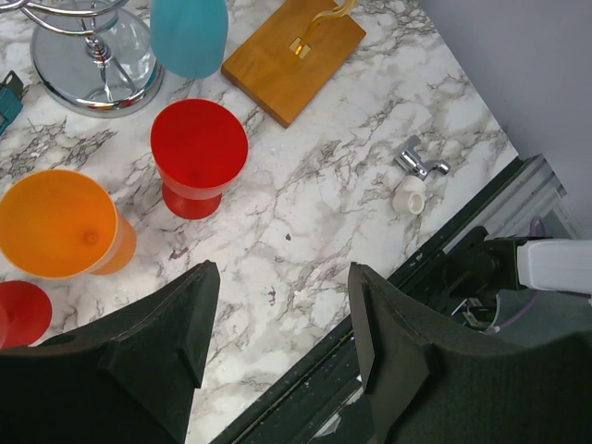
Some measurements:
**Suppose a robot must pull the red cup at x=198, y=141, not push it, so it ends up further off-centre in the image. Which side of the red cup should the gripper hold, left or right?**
left

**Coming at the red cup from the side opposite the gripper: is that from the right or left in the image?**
left

